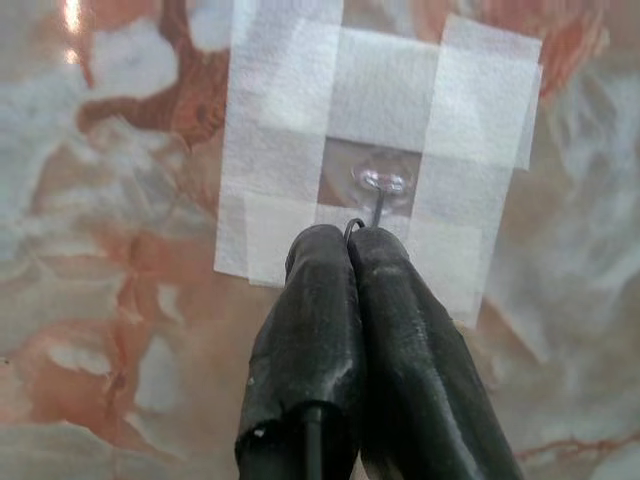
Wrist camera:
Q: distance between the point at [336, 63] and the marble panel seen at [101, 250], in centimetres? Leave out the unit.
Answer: 10.4
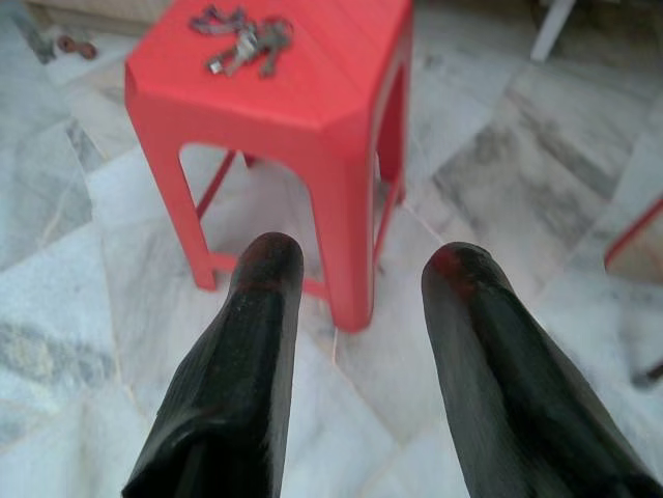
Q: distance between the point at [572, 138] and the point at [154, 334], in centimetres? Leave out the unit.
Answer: 94.5
